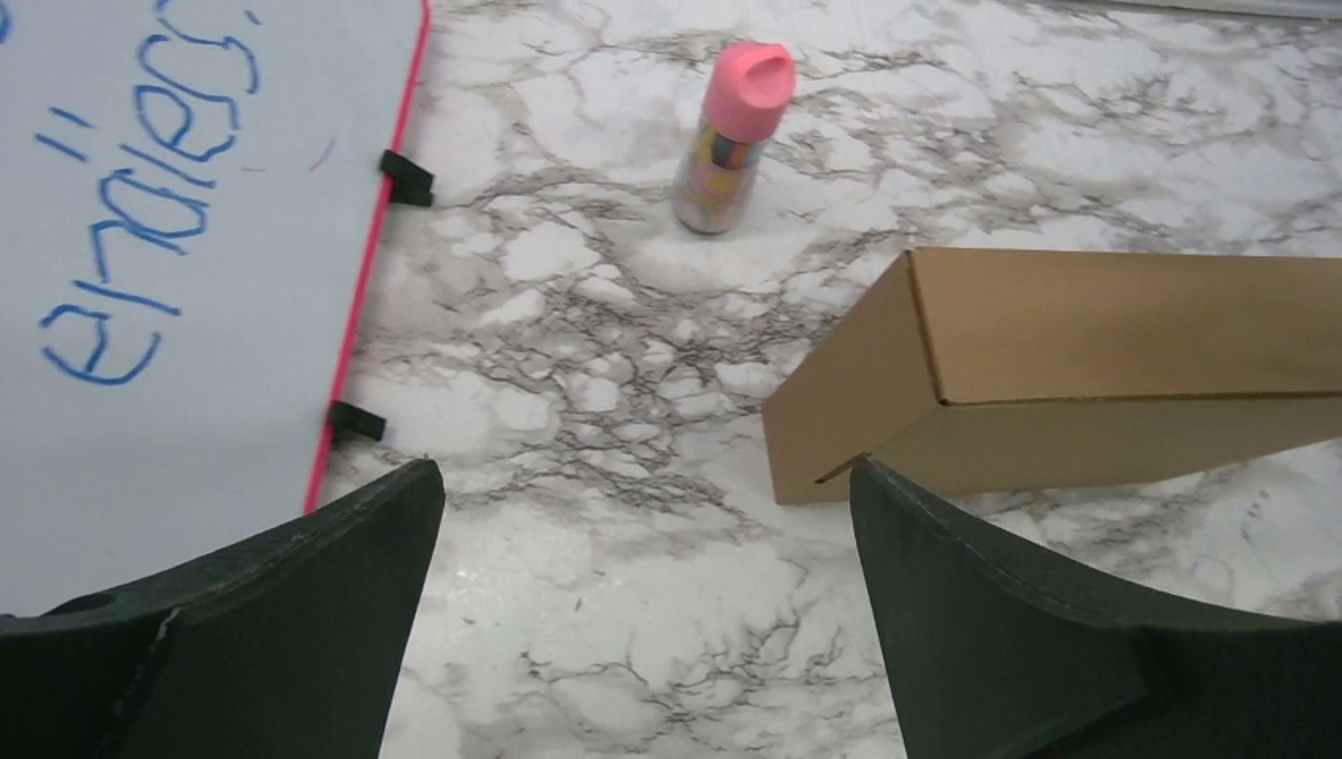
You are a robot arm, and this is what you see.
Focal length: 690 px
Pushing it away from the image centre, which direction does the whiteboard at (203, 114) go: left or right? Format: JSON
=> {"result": "left"}
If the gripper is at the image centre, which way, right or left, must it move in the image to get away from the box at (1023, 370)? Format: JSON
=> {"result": "left"}
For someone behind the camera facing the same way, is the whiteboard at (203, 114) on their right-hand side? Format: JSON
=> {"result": "no"}
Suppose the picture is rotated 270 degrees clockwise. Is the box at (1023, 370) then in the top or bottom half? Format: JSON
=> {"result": "top"}
